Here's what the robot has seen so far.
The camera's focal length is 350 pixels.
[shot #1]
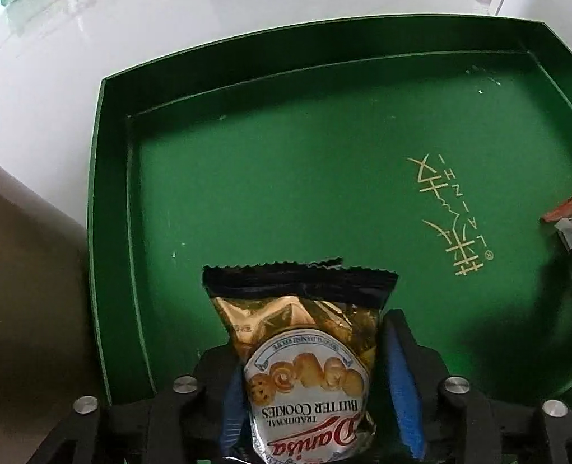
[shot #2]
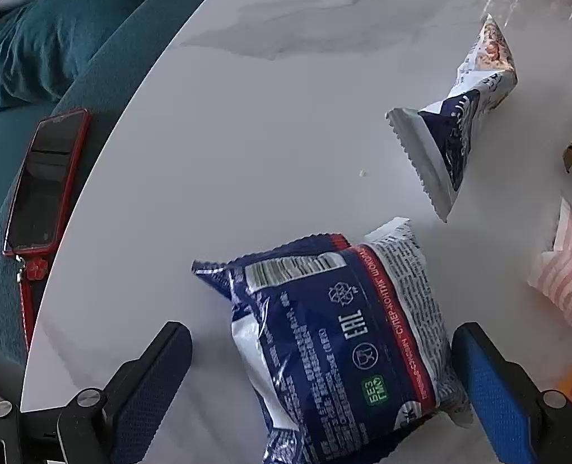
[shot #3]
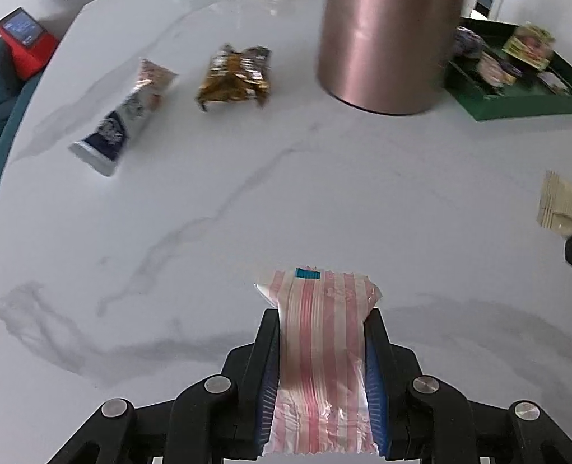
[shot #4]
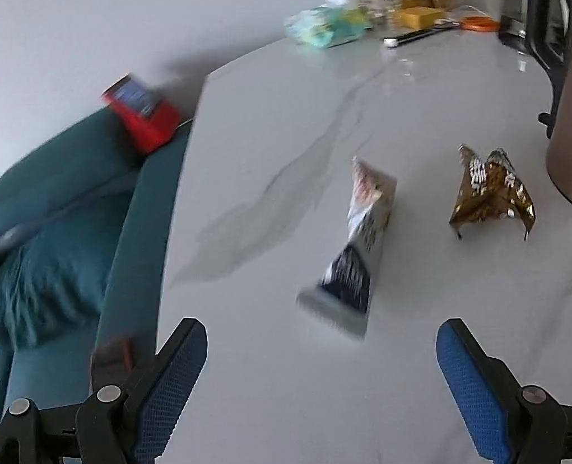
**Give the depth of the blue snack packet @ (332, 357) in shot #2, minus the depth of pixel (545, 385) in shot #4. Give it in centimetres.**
-6.6

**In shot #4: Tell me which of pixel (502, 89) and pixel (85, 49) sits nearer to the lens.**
pixel (502, 89)

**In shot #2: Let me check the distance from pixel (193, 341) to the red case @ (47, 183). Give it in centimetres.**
25.9

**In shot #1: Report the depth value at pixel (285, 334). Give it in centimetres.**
9.1

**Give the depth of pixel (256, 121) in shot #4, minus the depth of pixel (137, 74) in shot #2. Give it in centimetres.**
13.5

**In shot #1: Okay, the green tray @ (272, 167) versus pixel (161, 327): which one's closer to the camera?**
pixel (161, 327)

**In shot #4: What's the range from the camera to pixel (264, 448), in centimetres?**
18.5

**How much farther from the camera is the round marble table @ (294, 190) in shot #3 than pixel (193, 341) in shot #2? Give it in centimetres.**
14.8

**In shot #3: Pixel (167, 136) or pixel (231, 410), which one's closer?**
pixel (231, 410)

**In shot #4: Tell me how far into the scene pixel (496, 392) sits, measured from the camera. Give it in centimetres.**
6.6

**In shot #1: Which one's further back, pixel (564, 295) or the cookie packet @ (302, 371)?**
pixel (564, 295)

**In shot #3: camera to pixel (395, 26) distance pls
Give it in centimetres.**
24.4

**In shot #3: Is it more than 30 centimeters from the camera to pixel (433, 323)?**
Nope

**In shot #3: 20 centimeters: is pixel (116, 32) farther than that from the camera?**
Yep

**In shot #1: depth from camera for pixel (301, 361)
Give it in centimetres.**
8.9

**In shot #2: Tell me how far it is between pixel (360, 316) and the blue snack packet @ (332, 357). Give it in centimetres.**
1.4

